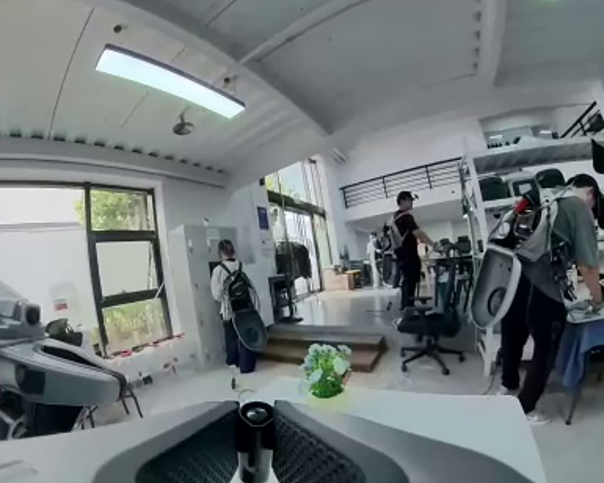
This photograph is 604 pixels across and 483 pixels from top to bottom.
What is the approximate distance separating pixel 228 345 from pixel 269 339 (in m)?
0.78

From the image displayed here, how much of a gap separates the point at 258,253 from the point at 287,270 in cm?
64.6

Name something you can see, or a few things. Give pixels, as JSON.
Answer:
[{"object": "black cap", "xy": [254, 433]}]

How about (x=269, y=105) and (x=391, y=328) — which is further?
(x=391, y=328)

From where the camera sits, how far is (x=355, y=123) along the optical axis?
2863 millimetres

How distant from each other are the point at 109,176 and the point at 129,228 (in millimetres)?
727

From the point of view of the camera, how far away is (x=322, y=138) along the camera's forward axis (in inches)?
119.24

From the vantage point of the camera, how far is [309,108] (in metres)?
2.58

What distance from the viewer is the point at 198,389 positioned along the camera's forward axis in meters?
1.97

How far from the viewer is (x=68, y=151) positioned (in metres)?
1.80

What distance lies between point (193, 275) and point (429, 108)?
10.994 feet

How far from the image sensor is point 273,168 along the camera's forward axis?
345.4 cm

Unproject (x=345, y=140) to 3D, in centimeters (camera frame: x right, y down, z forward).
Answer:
(57.6, -129.9, 303.8)

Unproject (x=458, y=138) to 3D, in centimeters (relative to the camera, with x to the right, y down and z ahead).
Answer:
(447.2, -302.3, 623.6)

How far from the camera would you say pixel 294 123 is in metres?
2.92

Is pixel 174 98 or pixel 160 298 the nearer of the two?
pixel 174 98

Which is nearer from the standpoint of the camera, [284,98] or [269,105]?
[284,98]

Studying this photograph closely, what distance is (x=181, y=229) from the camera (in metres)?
2.62
